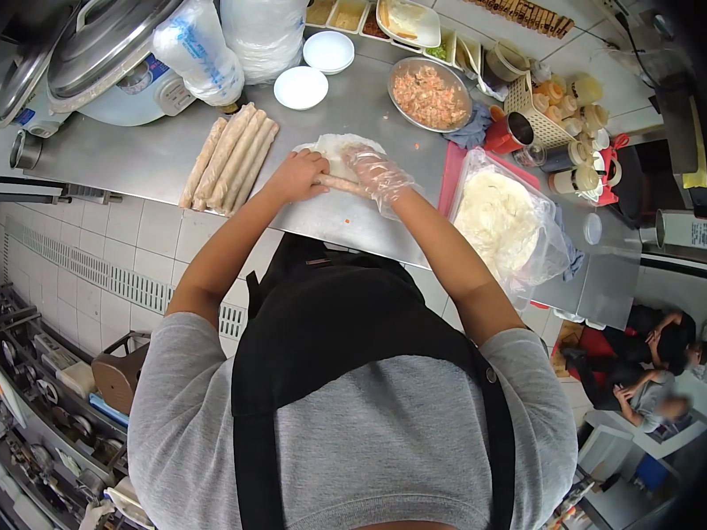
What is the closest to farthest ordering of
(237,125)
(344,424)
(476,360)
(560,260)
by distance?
(344,424) → (476,360) → (237,125) → (560,260)

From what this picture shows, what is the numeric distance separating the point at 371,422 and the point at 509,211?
591 millimetres

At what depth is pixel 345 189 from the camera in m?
0.521

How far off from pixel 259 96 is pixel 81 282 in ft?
6.138

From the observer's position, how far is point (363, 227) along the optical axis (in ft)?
1.844

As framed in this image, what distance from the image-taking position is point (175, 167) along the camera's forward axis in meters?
0.502

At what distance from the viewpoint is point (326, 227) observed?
0.545 metres

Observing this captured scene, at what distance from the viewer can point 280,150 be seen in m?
0.520

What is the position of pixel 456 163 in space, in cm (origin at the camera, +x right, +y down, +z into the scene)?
(23.8, -22.9, 55.8)

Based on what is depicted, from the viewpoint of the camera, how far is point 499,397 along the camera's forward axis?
19.2 cm

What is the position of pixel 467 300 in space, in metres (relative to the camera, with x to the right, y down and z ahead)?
(0.156, 0.048, 0.344)

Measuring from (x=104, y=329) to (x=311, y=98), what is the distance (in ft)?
6.190

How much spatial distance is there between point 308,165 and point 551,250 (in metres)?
0.587

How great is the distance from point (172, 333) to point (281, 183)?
1.012ft

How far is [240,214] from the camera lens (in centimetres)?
38.9

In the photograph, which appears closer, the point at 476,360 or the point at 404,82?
the point at 476,360

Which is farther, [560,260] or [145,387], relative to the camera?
[560,260]

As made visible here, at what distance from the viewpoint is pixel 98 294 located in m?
1.188

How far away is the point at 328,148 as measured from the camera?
525 mm

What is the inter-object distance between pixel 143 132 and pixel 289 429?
71.6 centimetres

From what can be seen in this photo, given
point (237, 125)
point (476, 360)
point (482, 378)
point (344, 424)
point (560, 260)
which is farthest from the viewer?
point (560, 260)

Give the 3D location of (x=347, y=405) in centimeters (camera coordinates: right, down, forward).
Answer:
(-0.3, 10.1, 17.6)

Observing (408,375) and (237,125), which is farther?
(237,125)
